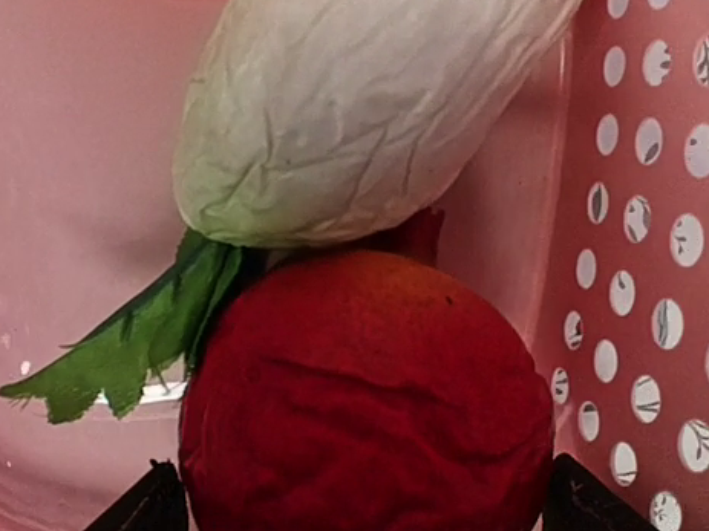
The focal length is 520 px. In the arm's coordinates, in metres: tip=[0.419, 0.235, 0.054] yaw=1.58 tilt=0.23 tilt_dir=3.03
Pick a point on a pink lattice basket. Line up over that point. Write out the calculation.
Pink lattice basket: at (645, 213)
Where the gripper would land: (363, 489)
Gap right in the picture ~ 0.053 m
Gap up in the picture ~ 0.053 m
Picture right, in the arm's axes = (cos(yaw), sin(yaw)) = (cos(1.58), sin(1.58)) = (-0.009, 1.000)
Picture up, in the arm's axes = (-sin(yaw), cos(yaw)) = (-1.000, -0.009)
Move = gap right * picture right + gap up * picture up = 0.053 * (-0.009, 1.000) + 0.053 * (-1.000, -0.009) = (-0.053, 0.053) m
Goal = tip + move = (0.419, 0.235) + (-0.053, 0.053) = (0.366, 0.288) m
Distance to move = sqrt((-0.053)**2 + 0.053**2) = 0.075 m
Lined up before moving (within 0.02 m)? 0.075 >= 0.02, so no
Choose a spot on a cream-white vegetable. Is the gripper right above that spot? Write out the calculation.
Cream-white vegetable: at (400, 6)
Where the gripper would land: (363, 489)
Gap right in the picture ~ 0.007 m
Gap up in the picture ~ 0.086 m
Picture right, in the arm's axes = (cos(yaw), sin(yaw)) = (cos(1.58), sin(1.58)) = (-0.009, 1.000)
Picture up, in the arm's axes = (-sin(yaw), cos(yaw)) = (-1.000, -0.009)
Move = gap right * picture right + gap up * picture up = 0.007 * (-0.009, 1.000) + 0.086 * (-1.000, -0.009) = (-0.086, 0.006) m
Goal = tip + move = (0.419, 0.235) + (-0.086, 0.006) = (0.333, 0.241) m
Distance to move = sqrt((-0.086)**2 + 0.006**2) = 0.086 m
Lined up (within 0.02 m)? 0.086 >= 0.02, so no
